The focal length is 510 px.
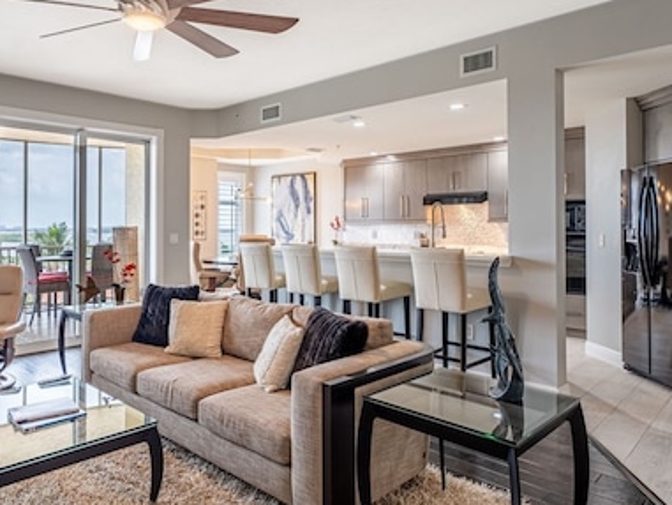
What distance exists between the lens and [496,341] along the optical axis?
237 cm

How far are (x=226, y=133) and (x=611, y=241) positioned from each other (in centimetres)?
428

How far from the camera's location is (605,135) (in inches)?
205

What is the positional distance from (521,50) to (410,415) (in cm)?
309

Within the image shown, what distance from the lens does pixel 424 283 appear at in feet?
14.0

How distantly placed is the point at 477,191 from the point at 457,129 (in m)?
1.34

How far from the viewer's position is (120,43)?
12.6 ft

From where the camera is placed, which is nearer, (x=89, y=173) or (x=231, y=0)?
(x=231, y=0)

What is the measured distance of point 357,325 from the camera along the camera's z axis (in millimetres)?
2621

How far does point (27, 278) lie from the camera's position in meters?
5.26

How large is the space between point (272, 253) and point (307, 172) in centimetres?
449

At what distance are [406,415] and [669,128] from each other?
397 centimetres

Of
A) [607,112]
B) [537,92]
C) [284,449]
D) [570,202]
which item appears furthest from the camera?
[570,202]

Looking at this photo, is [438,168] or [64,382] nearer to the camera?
[64,382]

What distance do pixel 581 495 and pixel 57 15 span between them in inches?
157

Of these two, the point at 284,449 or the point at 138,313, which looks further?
the point at 138,313

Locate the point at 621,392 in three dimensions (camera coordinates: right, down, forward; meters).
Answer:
(2.15, 1.06, 4.35)

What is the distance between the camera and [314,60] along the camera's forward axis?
4.58 metres

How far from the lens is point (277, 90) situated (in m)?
5.59

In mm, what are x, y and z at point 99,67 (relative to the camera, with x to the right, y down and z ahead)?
(-2219, -1733, 4435)

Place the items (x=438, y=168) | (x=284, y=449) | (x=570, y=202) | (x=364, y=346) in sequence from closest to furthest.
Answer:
(x=284, y=449)
(x=364, y=346)
(x=570, y=202)
(x=438, y=168)

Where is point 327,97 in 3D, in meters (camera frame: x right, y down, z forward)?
(-0.11, -1.61, 5.25)

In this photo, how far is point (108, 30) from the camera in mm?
3564
